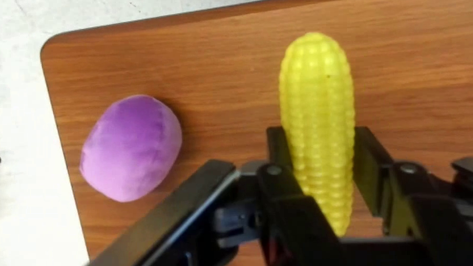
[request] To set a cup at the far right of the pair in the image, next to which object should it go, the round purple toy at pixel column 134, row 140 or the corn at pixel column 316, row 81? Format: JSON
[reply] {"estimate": "the corn"}
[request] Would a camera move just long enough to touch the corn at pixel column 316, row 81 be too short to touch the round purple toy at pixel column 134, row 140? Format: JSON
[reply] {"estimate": "yes"}
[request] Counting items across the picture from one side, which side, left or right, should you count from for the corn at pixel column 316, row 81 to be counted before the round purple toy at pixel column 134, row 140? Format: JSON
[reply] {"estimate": "right"}
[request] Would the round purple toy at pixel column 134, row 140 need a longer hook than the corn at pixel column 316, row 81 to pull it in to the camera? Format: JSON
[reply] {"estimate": "yes"}
